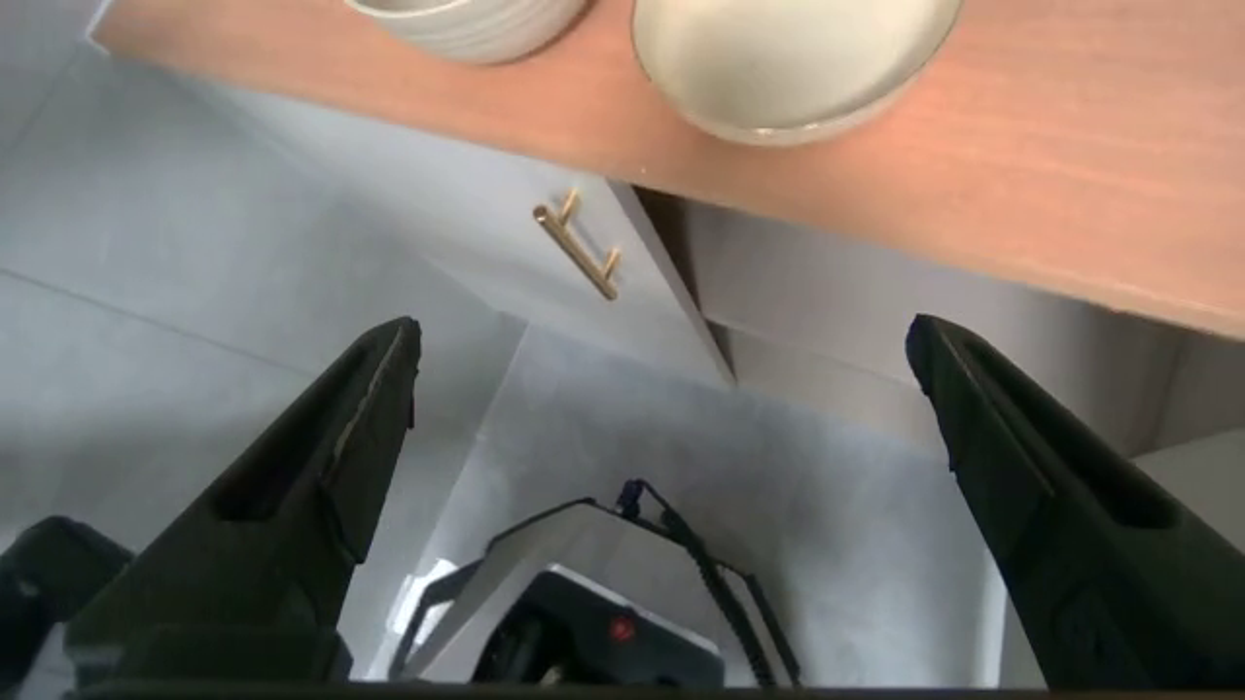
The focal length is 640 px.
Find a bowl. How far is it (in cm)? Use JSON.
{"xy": [775, 70], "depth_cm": 30.8}
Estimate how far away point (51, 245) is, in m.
0.501
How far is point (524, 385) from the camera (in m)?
1.169
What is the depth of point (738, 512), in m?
1.004
